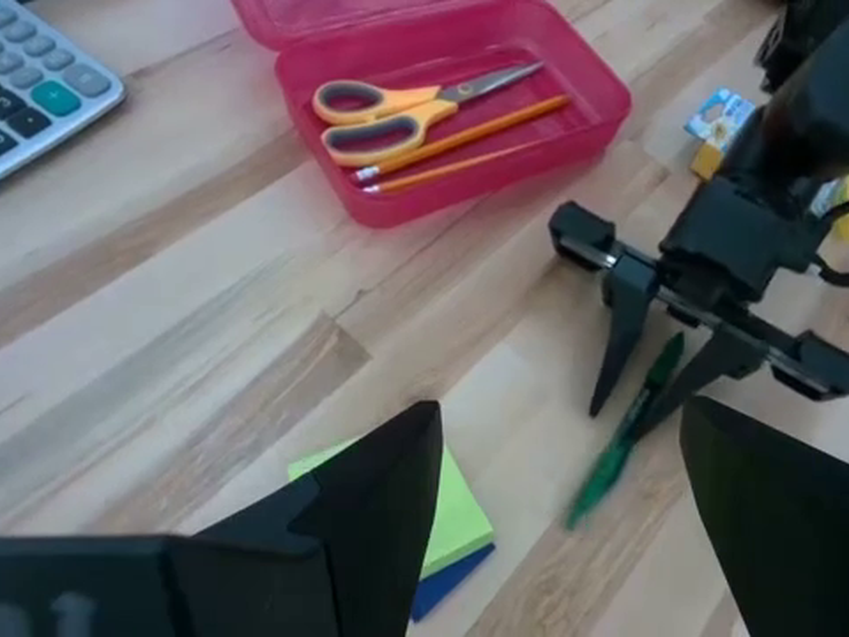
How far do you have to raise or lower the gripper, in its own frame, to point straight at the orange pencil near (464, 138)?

0.041 metres up

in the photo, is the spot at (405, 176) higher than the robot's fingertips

yes

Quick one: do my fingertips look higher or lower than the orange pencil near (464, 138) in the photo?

lower

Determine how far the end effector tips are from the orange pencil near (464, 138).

0.334 metres

